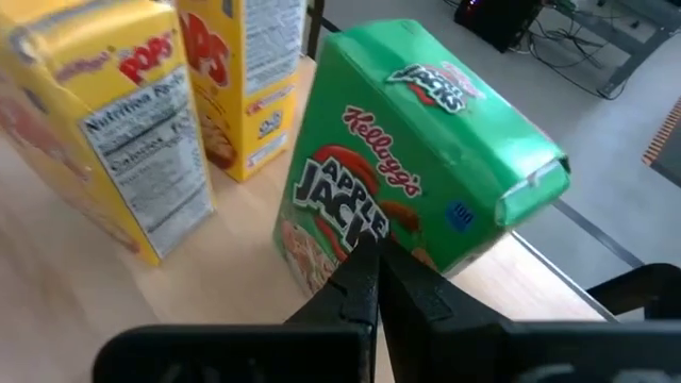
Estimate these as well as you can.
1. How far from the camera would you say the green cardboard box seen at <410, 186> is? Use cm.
~9.3 cm
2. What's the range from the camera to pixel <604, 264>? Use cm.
~140.1 cm
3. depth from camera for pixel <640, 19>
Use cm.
~221.7 cm
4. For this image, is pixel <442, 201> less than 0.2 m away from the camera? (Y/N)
Y
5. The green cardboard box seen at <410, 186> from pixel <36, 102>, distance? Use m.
~0.107 m
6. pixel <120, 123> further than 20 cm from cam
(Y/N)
N
